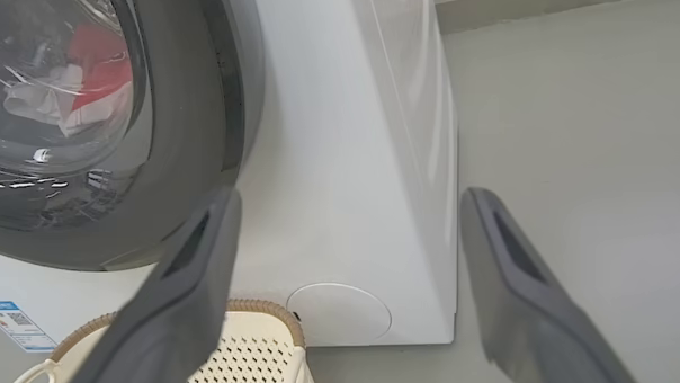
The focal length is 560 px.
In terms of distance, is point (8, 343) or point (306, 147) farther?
point (8, 343)

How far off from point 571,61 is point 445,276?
618mm

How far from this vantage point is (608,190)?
2.447 ft

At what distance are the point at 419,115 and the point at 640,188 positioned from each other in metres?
0.364

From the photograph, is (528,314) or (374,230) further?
(374,230)

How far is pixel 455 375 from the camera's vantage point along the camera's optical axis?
0.611 m

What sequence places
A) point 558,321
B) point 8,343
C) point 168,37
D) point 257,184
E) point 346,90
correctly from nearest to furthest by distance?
point 558,321 < point 168,37 < point 346,90 < point 257,184 < point 8,343

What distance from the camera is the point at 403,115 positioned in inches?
18.90

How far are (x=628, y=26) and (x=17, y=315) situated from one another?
113.4 cm

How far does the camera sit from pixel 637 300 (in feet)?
2.012

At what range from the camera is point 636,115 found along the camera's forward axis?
847mm

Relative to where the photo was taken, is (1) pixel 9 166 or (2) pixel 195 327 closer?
(2) pixel 195 327

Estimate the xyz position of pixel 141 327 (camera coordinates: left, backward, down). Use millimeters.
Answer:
(27, -76, 18)

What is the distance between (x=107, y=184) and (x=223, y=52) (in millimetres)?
196

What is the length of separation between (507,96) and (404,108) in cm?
56.1

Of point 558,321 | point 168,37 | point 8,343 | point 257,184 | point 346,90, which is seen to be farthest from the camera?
point 8,343

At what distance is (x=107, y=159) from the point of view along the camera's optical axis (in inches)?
18.58

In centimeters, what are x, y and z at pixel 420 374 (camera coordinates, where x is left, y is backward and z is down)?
(-8.8, -62.4, 20.2)

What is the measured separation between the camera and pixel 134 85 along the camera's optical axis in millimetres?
398

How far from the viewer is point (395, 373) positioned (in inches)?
24.94

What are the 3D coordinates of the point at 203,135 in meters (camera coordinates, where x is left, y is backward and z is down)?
(0.099, -0.394, -0.040)

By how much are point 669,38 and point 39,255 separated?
103.9 cm

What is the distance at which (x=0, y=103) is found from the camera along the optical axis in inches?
22.66
